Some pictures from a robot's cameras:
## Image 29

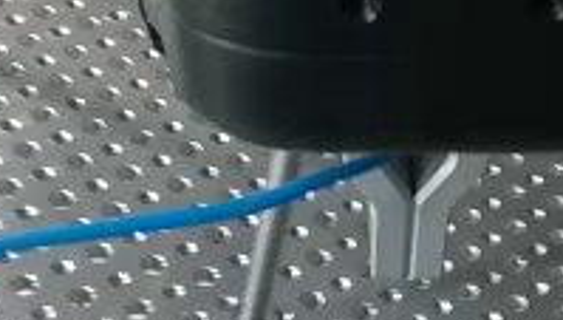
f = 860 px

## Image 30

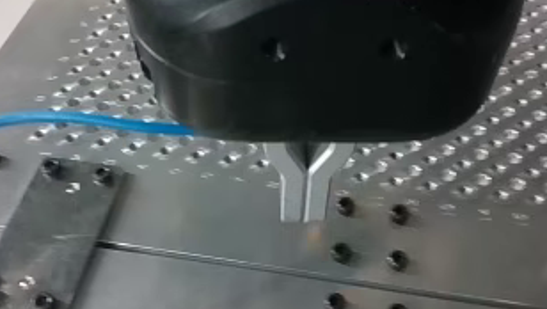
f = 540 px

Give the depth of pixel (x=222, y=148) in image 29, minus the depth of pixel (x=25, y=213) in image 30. 0.068 metres
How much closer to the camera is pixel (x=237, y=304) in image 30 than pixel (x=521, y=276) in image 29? 0.072 metres
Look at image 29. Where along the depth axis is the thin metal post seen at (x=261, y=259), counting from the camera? approx. 0.267 metres
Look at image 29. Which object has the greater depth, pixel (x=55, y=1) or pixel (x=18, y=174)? pixel (x=55, y=1)
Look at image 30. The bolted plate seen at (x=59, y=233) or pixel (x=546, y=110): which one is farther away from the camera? pixel (x=546, y=110)
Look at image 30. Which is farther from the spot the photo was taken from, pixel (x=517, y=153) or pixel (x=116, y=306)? pixel (x=517, y=153)
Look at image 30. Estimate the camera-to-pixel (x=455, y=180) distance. approx. 0.322 metres
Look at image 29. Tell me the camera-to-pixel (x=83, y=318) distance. approx. 0.300 metres
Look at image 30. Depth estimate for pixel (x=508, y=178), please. approx. 0.324 metres
